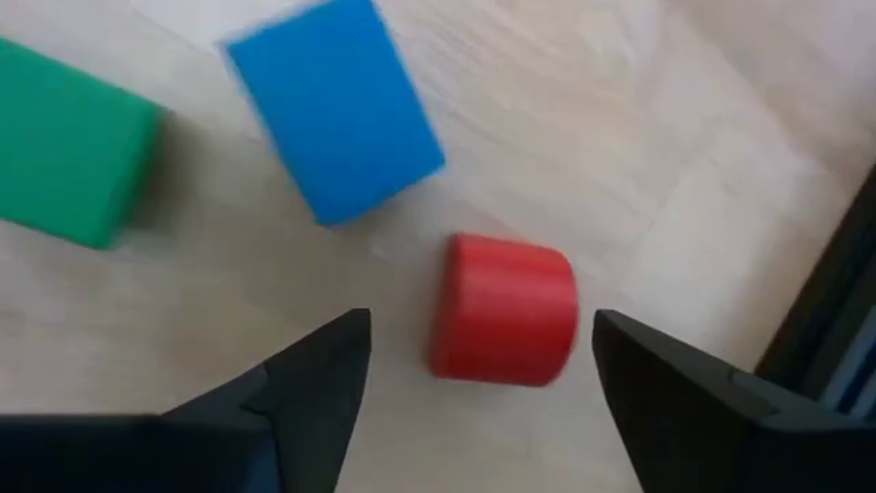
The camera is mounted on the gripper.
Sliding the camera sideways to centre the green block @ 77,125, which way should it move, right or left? left
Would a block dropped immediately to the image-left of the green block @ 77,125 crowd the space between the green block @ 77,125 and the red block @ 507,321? no
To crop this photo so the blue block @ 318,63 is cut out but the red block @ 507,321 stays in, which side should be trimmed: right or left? left
